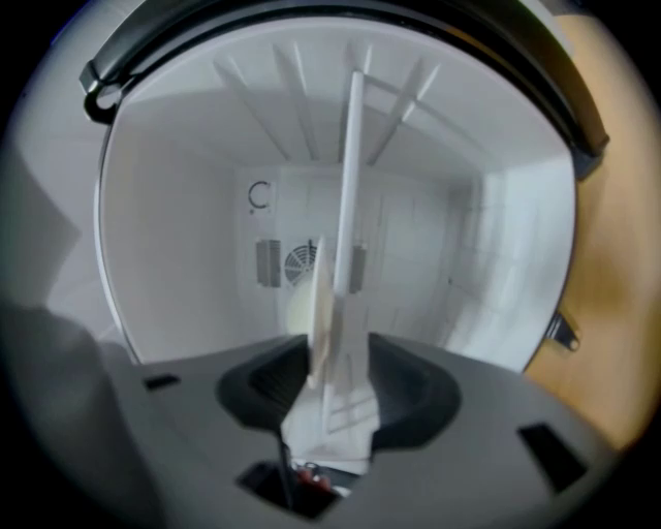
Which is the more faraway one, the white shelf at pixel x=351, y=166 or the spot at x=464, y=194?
spot at x=464, y=194
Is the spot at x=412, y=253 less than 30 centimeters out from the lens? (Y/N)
Y
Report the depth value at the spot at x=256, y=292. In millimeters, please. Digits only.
274
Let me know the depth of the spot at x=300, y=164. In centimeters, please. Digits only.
21.8
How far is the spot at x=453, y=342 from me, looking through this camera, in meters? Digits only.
0.195
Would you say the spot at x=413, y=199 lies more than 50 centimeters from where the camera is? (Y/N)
N
